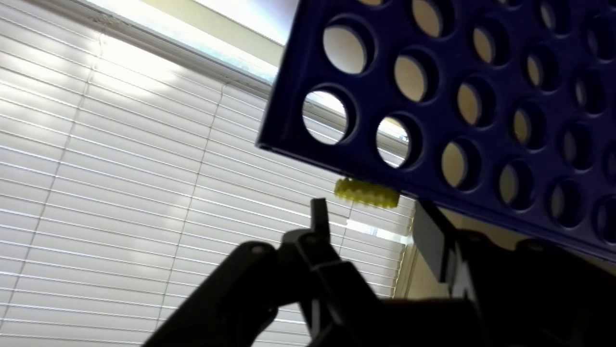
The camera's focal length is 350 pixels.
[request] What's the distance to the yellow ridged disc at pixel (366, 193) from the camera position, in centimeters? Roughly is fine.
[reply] About 16 centimeters
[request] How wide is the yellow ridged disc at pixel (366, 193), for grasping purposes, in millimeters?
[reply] About 11 millimeters
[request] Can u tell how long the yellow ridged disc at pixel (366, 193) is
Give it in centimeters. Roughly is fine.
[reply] About 3 centimeters
